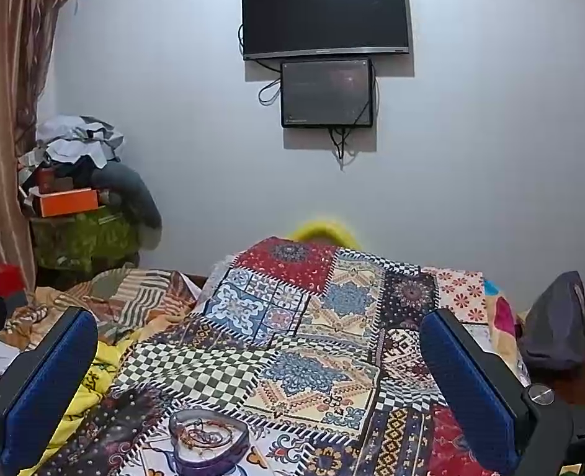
Operator: Tell me how far it is between point (288,184) and point (185,76).
A. 1.48 m B. 2.93 m C. 0.38 m D. 0.75 m
Robot: D. 0.75 m
Operator: Tell me the distance between the camera and point (559,254).
A. 0.47 m B. 1.48 m C. 2.63 m D. 0.83 m
Robot: B. 1.48 m
Operator: Tell me the distance from the viewpoint to point (288,184).
A. 3.15 m B. 1.75 m
Robot: B. 1.75 m
Operator: Is point (135,434) more than 0.6 m from where the picture was taken?
A. No B. Yes
Robot: A. No
Operator: What distance separates point (288,313) from the camera?
A. 1.85 m B. 0.89 m
Robot: B. 0.89 m
Operator: Distance from camera: which is greater, point (376,346) or point (384,103)?
A. point (376,346) B. point (384,103)
Robot: B. point (384,103)
Operator: Is point (185,76) less than 1 m out from the lens?
A. Yes B. No
Robot: B. No
